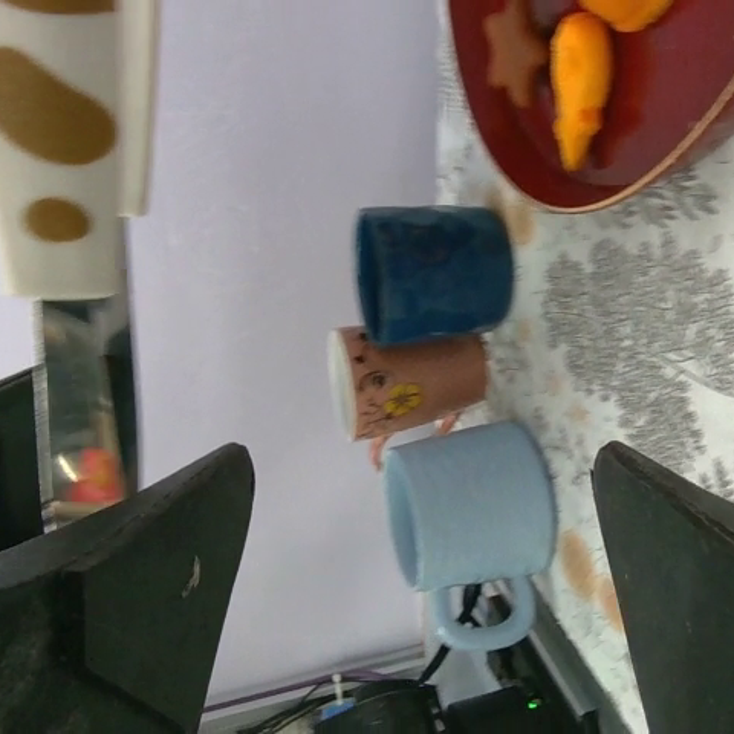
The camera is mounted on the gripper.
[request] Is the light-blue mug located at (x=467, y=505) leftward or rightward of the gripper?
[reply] right
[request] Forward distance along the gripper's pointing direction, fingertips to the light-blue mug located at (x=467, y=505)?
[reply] 10.7 centimeters
